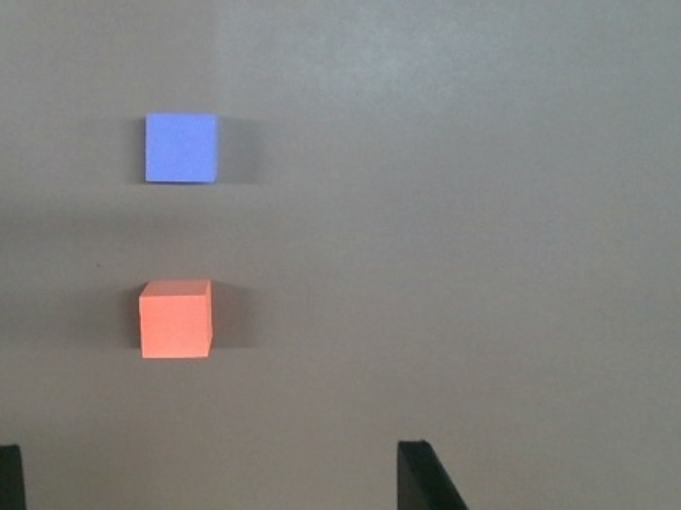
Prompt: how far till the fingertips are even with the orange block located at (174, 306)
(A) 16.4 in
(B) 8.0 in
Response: (A)

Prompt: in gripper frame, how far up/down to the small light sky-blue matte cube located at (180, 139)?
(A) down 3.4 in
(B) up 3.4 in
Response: (B)

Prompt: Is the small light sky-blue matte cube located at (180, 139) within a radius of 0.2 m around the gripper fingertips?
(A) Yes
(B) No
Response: (B)

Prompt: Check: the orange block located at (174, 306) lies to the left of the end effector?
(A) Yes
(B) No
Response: (A)

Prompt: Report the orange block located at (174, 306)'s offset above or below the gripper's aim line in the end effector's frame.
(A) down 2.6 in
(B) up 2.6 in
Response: (A)

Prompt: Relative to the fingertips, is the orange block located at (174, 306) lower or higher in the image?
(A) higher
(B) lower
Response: (A)

